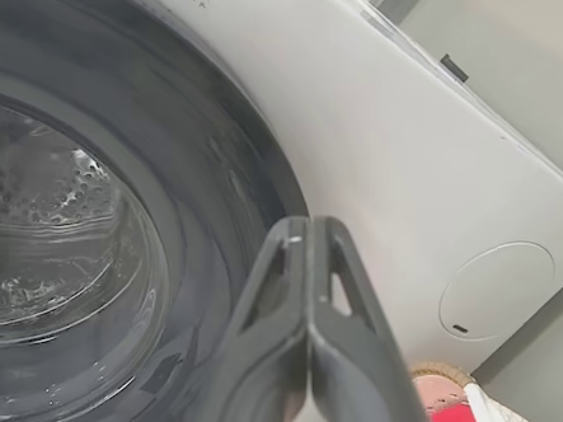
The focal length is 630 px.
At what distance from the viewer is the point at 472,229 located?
1.623 feet

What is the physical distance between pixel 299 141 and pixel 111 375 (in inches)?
9.30

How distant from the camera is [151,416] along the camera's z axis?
1.630 ft

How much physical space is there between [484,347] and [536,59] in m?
0.401

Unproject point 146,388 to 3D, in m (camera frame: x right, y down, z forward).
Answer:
(-0.102, 0.136, 0.491)

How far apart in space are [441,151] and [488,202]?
6.7cm

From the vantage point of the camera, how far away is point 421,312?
0.525 metres

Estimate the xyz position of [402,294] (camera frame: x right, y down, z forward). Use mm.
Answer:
(99, 68, 509)

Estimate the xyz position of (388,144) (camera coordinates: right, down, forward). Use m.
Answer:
(0.075, -0.047, 0.441)

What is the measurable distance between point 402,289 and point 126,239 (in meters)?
0.217

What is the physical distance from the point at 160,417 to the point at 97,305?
0.099 metres

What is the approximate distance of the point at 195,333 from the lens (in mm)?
468

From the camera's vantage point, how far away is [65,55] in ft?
1.150

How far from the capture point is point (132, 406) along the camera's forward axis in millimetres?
498

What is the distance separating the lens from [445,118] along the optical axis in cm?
44.2

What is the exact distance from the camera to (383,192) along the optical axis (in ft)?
1.505

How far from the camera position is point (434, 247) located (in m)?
0.495

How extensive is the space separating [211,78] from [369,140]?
0.418 ft
